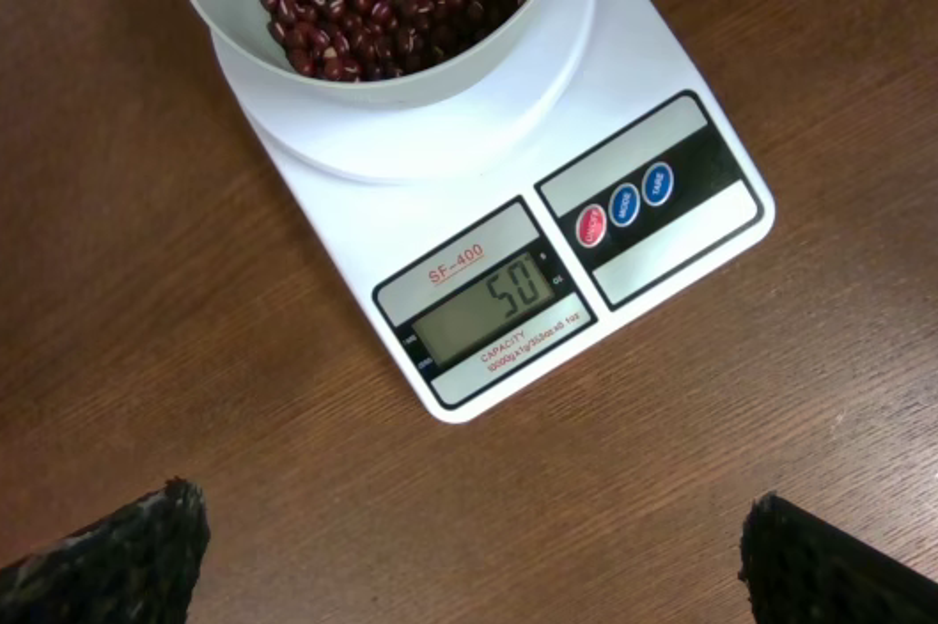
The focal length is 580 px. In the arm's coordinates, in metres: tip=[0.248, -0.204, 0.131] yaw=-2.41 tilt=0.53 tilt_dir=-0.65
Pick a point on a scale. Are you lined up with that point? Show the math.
Scale: at (522, 206)
Going straight down, the gripper lands at: (520, 426)
Gap right in the picture ≈ 0.001 m
Gap up in the picture ≈ 0.084 m
Picture right, in the arm's axes = (cos(yaw), sin(yaw)) = (cos(-2.41), sin(-2.41)) = (-0.744, -0.668)
Picture up, in the arm's axes = (-sin(yaw), cos(yaw)) = (0.668, -0.744)
Move = gap right × picture right + gap up × picture up = 0.001 × (-0.744, -0.668) + 0.084 × (0.668, -0.744) = (0.055, -0.063) m
Goal = tip + move = (0.248, -0.204) + (0.055, -0.063) = (0.303, -0.267) m
Distance to move = √(0.055² + (-0.063)²) = 0.084 m
Lined up (within 0.02 m)? 0.084 ≥ 0.02, so no
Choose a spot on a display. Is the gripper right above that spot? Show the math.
Display: at (513, 291)
Going straight down, the gripper lands at: (520, 426)
Gap right in the picture ≈ -0.002 m
Gap up in the picture ≈ 0.052 m
Picture right, in the arm's axes = (cos(yaw), sin(yaw)) = (cos(-2.41), sin(-2.41)) = (-0.744, -0.668)
Picture up, in the arm's axes = (-sin(yaw), cos(yaw)) = (0.668, -0.744)
Move = gap right × picture right + gap up × picture up = -0.002 × (-0.744, -0.668) + 0.052 × (0.668, -0.744) = (0.036, -0.037) m
Goal = tip + move = (0.248, -0.204) + (0.036, -0.037) = (0.284, -0.241) m
Distance to move = √(0.036² + (-0.037)²) = 0.052 m
Lined up (within 0.02 m)? 0.052 ≥ 0.02, so no
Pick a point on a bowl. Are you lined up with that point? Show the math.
Bowl: at (445, 82)
Going straight down, the gripper lands at: (520, 426)
Gap right in the picture ≈ -0.021 m
Gap up in the picture ≈ 0.113 m
Picture right, in the arm's axes = (cos(yaw), sin(yaw)) = (cos(-2.41), sin(-2.41)) = (-0.744, -0.668)
Picture up, in the arm's axes = (-sin(yaw), cos(yaw)) = (0.668, -0.744)
Move = gap right × picture right + gap up × picture up = -0.021 × (-0.744, -0.668) + 0.113 × (0.668, -0.744) = (0.091, -0.070) m
Goal = tip + move = (0.248, -0.204) + (0.091, -0.070) = (0.339, -0.274) m
Distance to move = √(0.091² + (-0.070)²) = 0.115 m
Lined up (within 0.02 m)? 0.115 ≥ 0.02, so no
